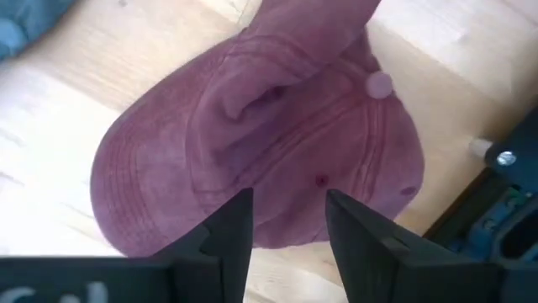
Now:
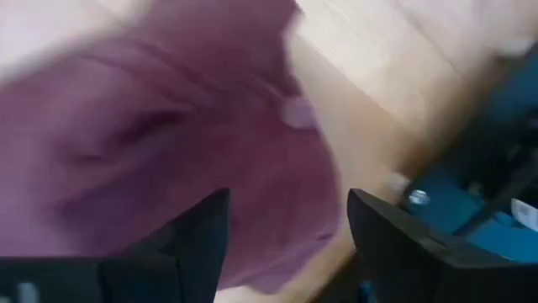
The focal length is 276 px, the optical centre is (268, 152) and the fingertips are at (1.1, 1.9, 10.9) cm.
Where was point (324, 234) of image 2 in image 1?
[408, 188]
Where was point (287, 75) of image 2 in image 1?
[369, 54]
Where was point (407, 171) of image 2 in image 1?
[491, 136]
